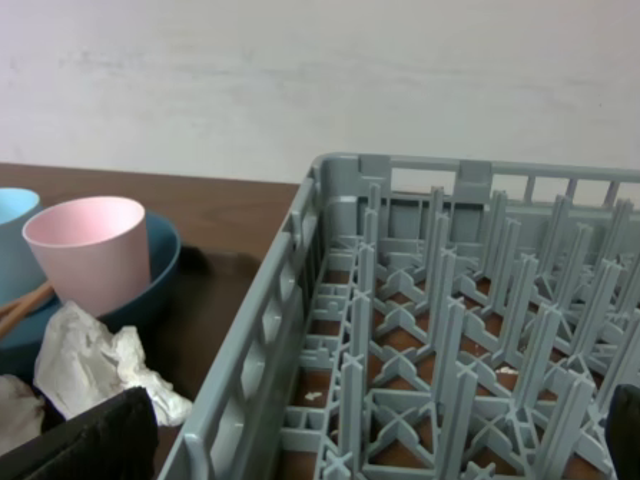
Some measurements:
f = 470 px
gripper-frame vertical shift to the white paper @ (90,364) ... down by 4.0 in
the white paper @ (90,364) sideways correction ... left by 6.6 in
